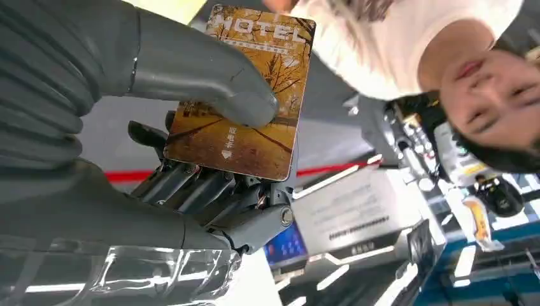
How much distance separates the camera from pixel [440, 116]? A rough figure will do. 1.65 m
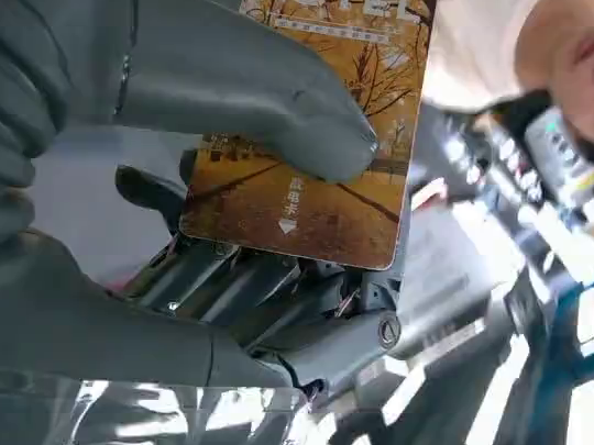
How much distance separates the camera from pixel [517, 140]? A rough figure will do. 1.84 m
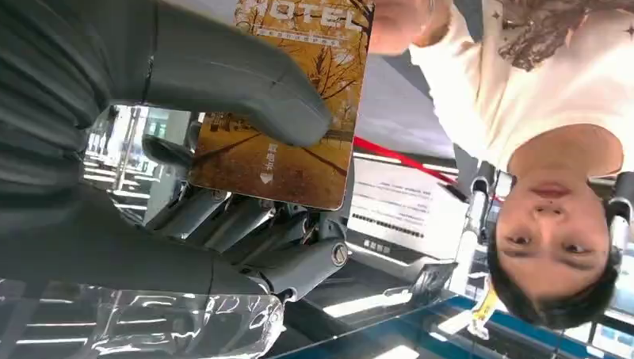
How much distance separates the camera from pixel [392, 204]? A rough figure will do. 7.18 m
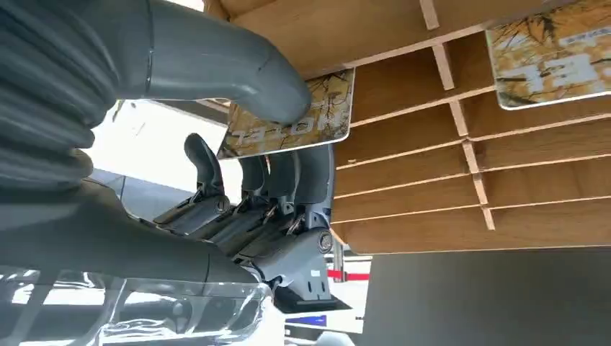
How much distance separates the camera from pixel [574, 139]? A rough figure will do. 0.13 m
